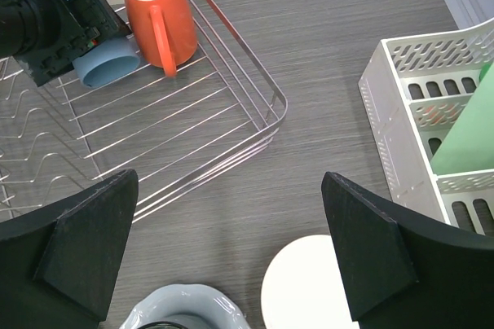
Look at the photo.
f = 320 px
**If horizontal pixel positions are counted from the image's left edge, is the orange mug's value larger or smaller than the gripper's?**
smaller

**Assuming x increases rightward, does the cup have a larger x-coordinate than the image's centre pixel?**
no

